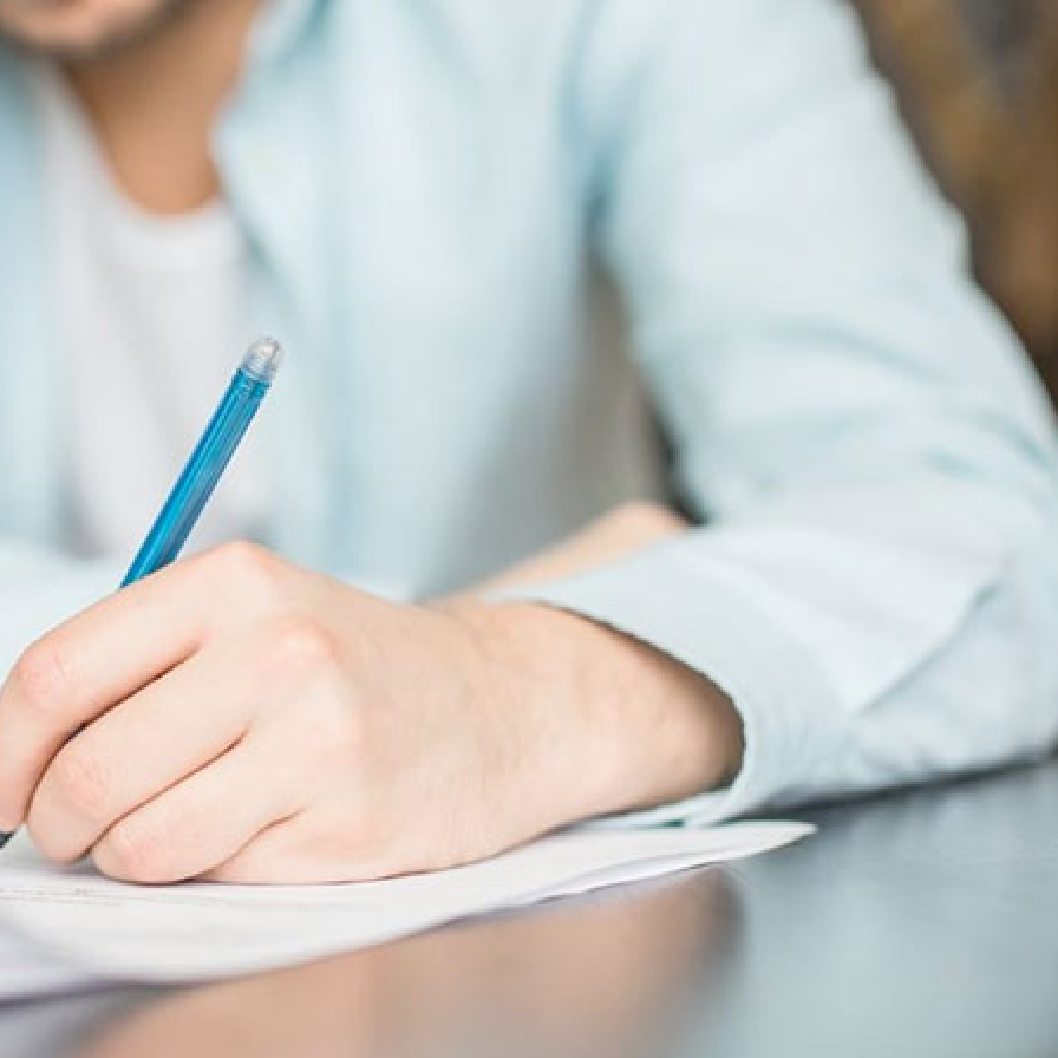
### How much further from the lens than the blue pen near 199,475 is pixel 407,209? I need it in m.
0.42

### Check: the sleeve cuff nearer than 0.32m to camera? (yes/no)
No

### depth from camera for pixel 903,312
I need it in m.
0.98

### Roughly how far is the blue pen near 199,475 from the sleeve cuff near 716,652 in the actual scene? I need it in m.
0.16

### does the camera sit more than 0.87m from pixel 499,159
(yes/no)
Yes

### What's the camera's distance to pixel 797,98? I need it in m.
1.04

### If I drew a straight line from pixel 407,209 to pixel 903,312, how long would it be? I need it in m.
0.22

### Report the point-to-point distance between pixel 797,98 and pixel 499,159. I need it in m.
0.13

